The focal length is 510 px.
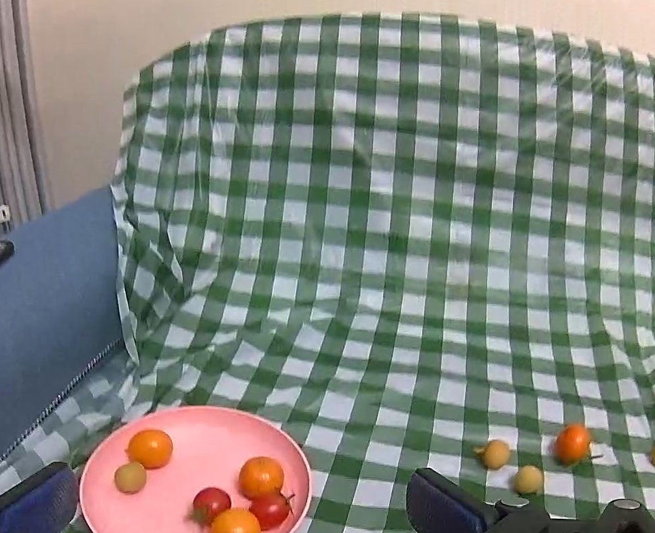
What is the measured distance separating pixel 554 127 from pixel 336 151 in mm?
338

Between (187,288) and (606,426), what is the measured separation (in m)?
0.574

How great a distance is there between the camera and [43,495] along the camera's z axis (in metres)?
0.091

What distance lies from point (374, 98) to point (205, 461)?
0.555 metres

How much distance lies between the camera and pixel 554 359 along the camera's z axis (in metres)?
0.618

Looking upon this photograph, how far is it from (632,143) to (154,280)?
2.437 ft

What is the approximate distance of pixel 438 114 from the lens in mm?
723

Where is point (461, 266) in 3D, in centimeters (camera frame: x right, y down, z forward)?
(19.6, -0.5, 72.7)

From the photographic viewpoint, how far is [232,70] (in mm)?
758

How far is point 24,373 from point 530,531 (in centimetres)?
45.6

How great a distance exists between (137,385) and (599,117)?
0.750 meters

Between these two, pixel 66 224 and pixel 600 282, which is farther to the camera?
pixel 600 282

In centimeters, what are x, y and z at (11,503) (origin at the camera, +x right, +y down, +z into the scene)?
(-6.3, 4.6, 7.9)

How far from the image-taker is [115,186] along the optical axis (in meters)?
0.678

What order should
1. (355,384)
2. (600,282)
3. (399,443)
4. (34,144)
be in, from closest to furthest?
(399,443), (355,384), (600,282), (34,144)

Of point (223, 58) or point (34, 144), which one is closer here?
point (223, 58)

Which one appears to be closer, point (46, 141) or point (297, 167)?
point (297, 167)

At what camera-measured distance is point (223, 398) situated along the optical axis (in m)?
0.526

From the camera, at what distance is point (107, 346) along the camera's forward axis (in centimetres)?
54.5

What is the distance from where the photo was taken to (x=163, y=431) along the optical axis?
42.6 cm

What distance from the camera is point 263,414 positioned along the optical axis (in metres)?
0.509

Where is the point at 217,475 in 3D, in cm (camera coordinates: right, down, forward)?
(-9.5, 18.4, 41.5)

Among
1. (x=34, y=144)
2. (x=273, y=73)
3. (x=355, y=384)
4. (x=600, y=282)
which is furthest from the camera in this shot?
(x=34, y=144)
